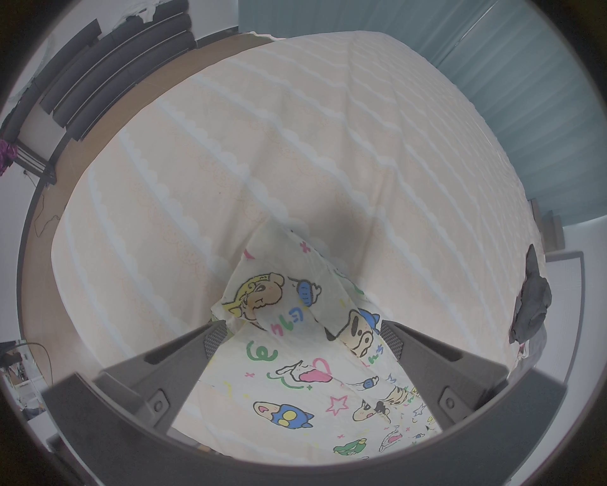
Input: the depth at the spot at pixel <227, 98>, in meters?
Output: I'd say 0.174 meters.
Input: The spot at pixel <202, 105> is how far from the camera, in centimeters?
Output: It's roughly 16.6 centimeters from the lens.
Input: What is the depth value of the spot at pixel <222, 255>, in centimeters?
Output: 14.4 centimeters.
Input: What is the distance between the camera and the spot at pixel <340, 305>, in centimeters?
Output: About 11.8 centimeters from the camera.
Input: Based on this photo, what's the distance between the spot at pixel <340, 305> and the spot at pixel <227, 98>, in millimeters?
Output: Roughly 294 millimeters in a straight line.
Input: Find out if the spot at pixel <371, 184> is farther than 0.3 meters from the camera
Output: no
